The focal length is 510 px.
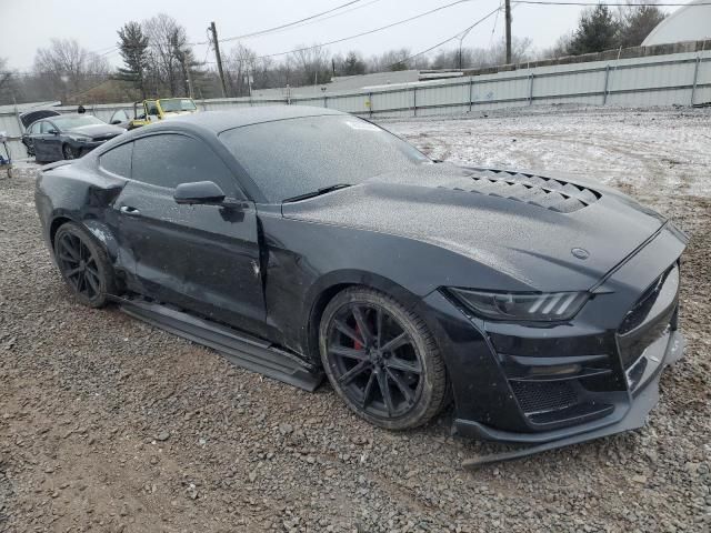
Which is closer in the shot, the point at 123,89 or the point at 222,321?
the point at 222,321

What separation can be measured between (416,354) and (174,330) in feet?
6.58

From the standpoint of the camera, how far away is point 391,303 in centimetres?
230

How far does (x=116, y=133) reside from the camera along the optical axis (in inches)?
550

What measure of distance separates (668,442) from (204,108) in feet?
98.6

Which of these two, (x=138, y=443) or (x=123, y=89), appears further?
(x=123, y=89)

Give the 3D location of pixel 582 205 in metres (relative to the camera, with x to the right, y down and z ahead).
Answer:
(1.18, -0.31, 2.66)

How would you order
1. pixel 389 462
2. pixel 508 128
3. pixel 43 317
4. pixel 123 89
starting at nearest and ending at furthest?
pixel 389 462, pixel 43 317, pixel 508 128, pixel 123 89

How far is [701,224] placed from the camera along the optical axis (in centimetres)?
521

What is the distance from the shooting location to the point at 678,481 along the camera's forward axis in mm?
2109

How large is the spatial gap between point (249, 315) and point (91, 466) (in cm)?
107

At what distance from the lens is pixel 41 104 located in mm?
38531

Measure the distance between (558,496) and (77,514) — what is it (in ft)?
6.63

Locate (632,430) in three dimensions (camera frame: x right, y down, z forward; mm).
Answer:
(1186, 701, 2197)

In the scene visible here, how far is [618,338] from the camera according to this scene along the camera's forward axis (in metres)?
2.05

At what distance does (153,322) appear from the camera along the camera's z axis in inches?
148

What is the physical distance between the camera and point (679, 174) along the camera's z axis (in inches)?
293

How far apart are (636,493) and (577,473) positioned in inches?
8.9

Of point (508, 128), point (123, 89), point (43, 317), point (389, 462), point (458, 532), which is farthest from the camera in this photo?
point (123, 89)

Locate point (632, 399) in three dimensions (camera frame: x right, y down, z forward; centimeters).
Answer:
(117, 56, 217)

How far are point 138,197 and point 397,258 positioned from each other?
216 centimetres

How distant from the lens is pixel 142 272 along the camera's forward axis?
3639 mm

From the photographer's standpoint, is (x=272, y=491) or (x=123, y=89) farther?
(x=123, y=89)
